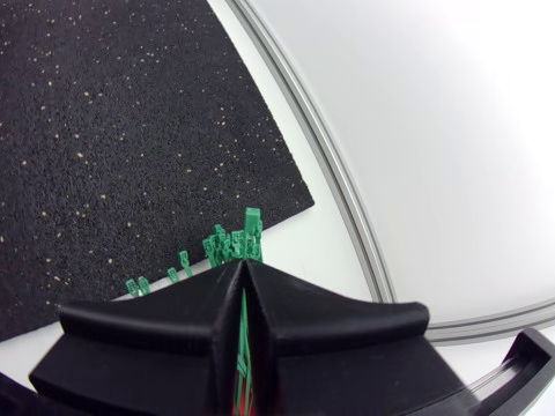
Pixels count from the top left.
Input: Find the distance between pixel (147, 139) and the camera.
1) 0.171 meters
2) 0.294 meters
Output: 2)
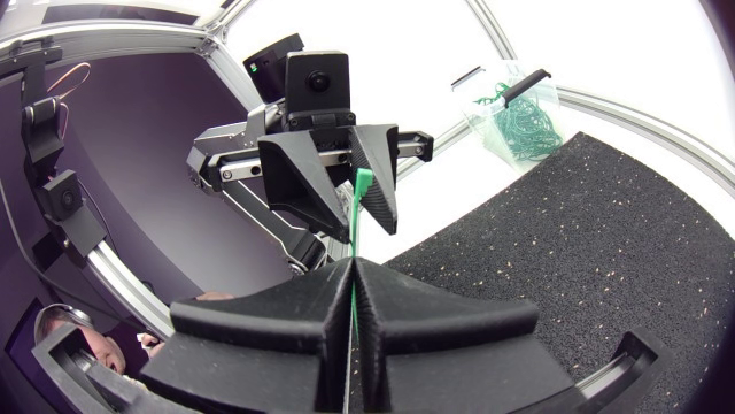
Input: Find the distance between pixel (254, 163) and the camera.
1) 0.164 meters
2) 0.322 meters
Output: 1)
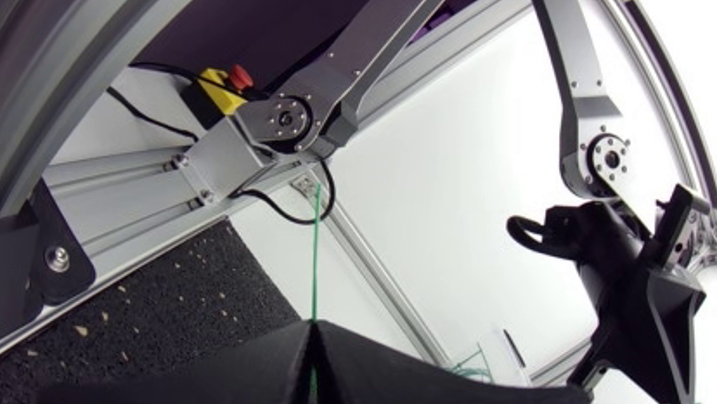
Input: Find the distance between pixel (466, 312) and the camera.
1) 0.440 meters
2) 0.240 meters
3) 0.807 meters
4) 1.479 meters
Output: 3)
